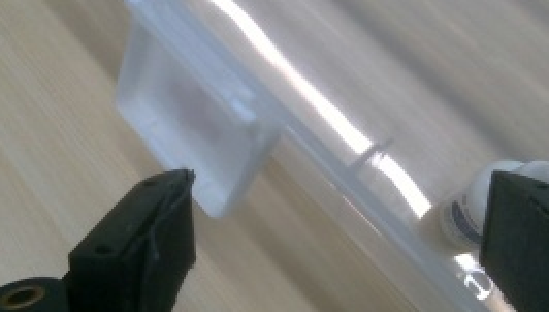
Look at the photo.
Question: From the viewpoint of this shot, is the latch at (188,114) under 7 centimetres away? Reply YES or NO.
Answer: NO

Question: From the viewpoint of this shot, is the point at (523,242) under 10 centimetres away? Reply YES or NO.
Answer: YES

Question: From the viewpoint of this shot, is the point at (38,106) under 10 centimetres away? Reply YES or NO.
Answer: NO

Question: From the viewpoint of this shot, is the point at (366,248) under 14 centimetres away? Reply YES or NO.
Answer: NO

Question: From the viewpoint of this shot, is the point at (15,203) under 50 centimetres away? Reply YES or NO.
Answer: YES

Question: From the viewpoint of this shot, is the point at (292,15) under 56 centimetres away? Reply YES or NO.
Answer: YES

